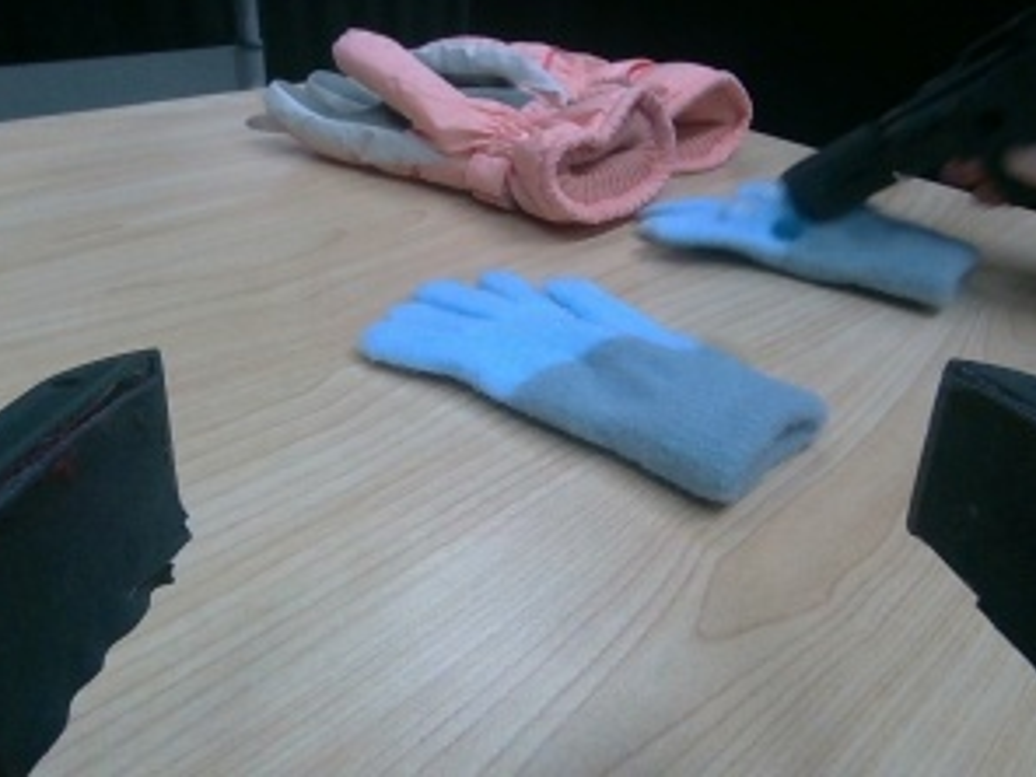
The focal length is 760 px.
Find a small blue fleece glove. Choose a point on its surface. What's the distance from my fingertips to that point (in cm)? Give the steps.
Where the fingertips would meet: at (541, 401), depth ≈ 11.2 cm
Small blue fleece glove: at (551, 348), depth ≈ 22.9 cm
Ahead = object depth − fingertip depth = 22.9 − 11.2 = 11.7 cm
Right of the fingertips ≈ 1.4 cm
Down from the fingertips ≈ -0.9 cm
Distance = √(ahead² + right² + down²) = √(11.7² + 1.4² + (-0.9)²) = 11.8 cm
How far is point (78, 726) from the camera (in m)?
0.13
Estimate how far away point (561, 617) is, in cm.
15.9
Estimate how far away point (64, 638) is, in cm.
7.1
